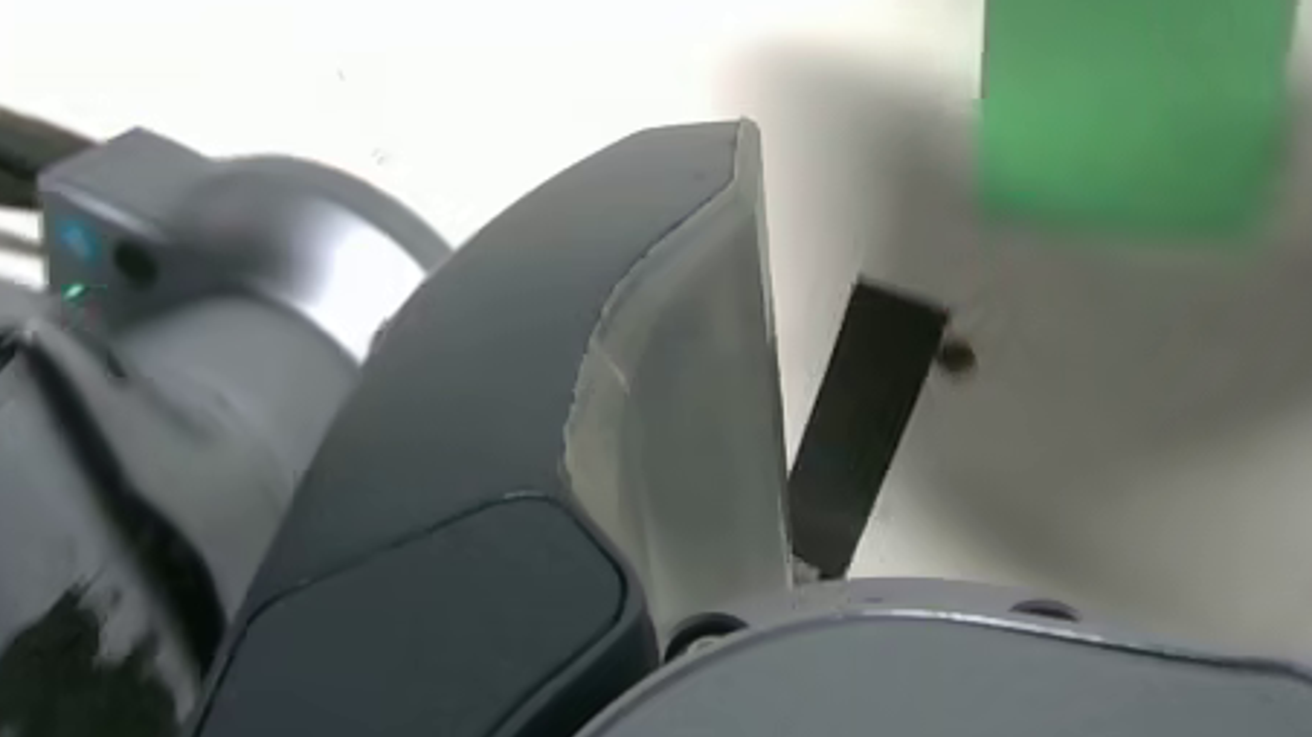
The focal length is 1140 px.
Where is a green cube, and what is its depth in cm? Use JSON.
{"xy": [1136, 27], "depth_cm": 17.6}
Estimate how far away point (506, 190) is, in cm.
24.2
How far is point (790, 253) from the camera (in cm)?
22.9
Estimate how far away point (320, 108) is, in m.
0.247
